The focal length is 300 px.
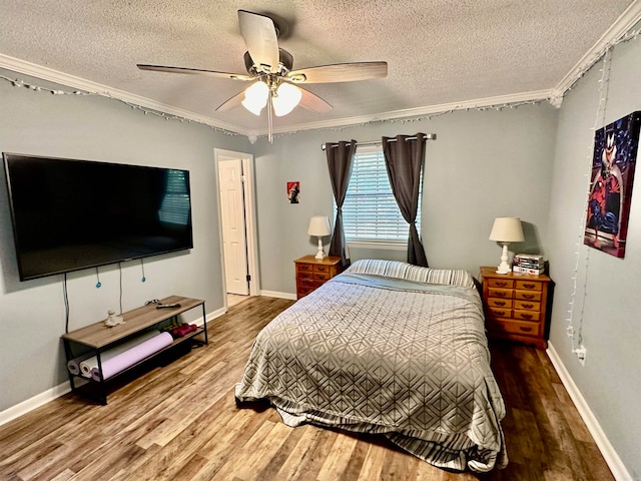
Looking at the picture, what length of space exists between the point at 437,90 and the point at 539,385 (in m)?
2.66

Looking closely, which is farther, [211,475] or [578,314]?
[578,314]

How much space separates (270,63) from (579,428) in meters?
2.87

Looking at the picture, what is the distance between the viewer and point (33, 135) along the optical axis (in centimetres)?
223

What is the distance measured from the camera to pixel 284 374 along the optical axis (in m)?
2.09

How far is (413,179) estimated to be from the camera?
3.53m

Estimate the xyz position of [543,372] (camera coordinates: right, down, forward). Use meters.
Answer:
(1.87, 1.10, 2.55)

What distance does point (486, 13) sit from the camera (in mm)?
1674

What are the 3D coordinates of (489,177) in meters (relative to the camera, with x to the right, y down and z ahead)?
(1.83, -0.68, 3.31)

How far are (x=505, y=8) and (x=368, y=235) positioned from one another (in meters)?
2.66

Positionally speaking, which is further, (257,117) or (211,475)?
(257,117)

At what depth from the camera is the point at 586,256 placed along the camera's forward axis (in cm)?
217

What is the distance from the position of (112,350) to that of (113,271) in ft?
2.30

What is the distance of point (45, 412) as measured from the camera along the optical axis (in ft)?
7.27

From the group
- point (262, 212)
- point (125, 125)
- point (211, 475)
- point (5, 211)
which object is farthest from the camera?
point (262, 212)

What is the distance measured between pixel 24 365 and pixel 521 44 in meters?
4.13

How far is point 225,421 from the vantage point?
2.09 meters

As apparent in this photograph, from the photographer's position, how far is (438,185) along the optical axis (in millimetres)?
3525

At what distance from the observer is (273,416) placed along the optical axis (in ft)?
6.93

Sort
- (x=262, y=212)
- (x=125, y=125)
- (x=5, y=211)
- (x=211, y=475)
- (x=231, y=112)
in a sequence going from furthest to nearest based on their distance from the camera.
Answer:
(x=262, y=212)
(x=231, y=112)
(x=125, y=125)
(x=5, y=211)
(x=211, y=475)

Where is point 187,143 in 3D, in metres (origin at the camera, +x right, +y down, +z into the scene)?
(-1.51, -1.10, 3.46)

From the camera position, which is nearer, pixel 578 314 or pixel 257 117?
pixel 578 314

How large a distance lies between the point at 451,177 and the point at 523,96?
990 millimetres
